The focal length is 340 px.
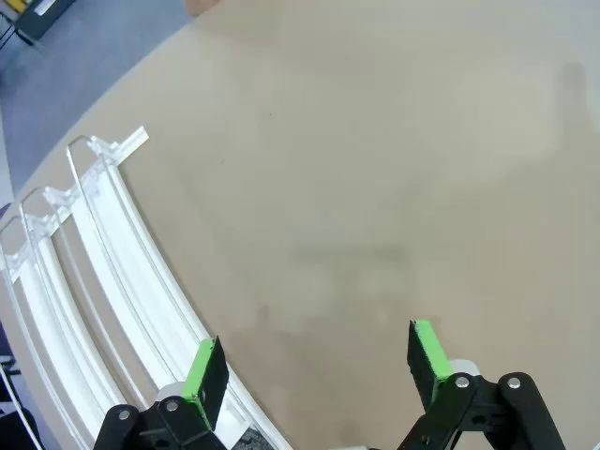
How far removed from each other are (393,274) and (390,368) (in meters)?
0.070

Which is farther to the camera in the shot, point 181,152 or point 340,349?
point 181,152

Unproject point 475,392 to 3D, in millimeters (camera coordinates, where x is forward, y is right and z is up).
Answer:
(87, 51, -45)

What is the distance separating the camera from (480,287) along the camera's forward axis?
0.749ft

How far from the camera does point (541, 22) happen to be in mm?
243

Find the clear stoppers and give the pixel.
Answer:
[95,149]

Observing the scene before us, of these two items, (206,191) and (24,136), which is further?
(24,136)

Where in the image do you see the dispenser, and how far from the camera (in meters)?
(95,272), 0.273 meters

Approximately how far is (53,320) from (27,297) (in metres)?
0.056

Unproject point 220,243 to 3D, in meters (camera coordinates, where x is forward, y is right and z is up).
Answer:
(0.259, -0.067, 0.000)

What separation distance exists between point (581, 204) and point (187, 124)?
354mm

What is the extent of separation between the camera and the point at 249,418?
0.765 ft

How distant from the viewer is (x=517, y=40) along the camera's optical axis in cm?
24.5

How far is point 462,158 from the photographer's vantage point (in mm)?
241

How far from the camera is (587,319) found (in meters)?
0.210

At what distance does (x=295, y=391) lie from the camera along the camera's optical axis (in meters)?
0.238

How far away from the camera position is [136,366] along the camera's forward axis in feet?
0.841

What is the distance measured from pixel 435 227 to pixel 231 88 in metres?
0.209

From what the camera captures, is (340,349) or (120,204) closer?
(340,349)
